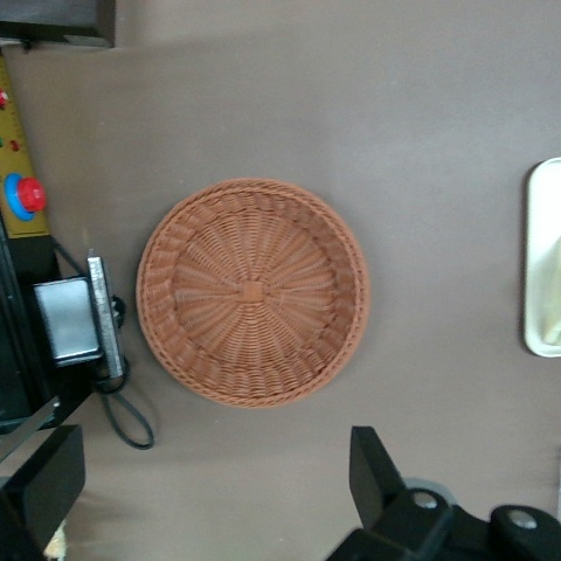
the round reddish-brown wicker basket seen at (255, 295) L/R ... Right
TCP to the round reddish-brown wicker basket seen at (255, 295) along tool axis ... 44.3 cm
